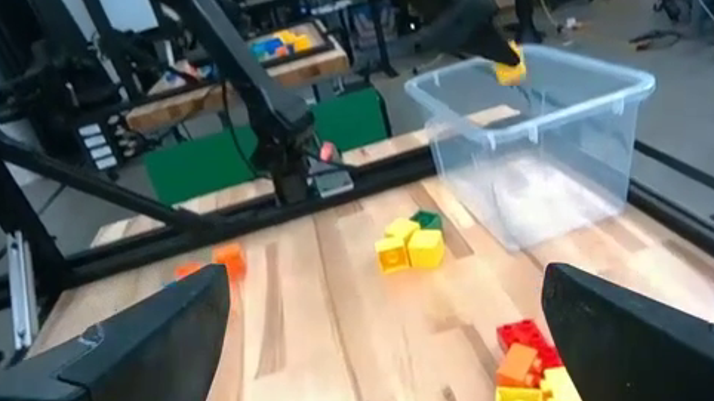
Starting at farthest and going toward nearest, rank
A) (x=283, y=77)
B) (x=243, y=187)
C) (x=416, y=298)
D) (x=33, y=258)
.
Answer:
(x=283, y=77) > (x=243, y=187) > (x=33, y=258) > (x=416, y=298)

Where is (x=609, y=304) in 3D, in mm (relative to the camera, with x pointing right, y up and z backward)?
(45, -18, -85)

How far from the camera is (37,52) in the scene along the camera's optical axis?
1807mm

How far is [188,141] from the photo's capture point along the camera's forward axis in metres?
1.60

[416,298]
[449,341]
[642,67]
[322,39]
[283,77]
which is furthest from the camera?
[642,67]

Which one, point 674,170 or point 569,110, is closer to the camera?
point 569,110

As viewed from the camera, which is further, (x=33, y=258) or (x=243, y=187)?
(x=243, y=187)

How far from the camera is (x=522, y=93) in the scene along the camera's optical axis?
0.66 m

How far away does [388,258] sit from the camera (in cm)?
53.4

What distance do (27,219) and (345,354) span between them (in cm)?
48.4

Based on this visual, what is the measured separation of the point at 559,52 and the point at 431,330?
14.83 inches

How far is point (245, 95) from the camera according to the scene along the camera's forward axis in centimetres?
63.5

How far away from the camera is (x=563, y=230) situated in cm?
52.1

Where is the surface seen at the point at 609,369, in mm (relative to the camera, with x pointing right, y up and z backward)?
(45, -30, -85)

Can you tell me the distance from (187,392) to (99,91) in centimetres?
226.6

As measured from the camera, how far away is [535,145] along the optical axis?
452 millimetres

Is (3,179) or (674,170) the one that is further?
(674,170)

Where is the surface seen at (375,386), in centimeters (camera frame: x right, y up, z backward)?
(1.6, -15.9, -40.7)

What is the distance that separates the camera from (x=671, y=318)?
78 millimetres

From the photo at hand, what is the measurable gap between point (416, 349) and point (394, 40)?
4.69 metres

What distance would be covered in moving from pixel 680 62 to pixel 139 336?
387.4 cm

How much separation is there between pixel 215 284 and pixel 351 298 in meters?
0.43

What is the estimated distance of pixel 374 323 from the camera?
475mm
